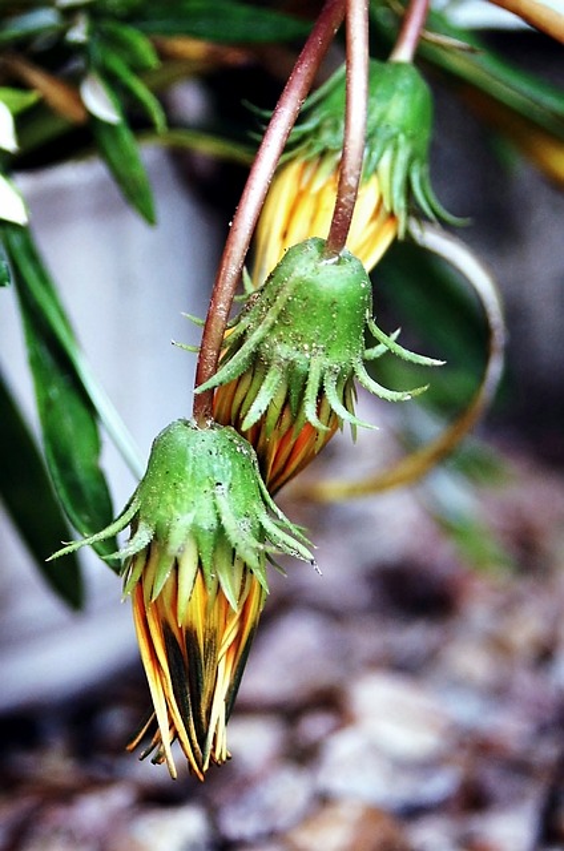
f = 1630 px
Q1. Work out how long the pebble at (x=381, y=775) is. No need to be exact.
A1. 23 mm

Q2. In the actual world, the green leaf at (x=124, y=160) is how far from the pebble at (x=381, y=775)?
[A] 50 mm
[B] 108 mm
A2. [B] 108 mm

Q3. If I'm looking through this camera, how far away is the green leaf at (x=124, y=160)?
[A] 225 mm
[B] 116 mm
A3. [A] 225 mm

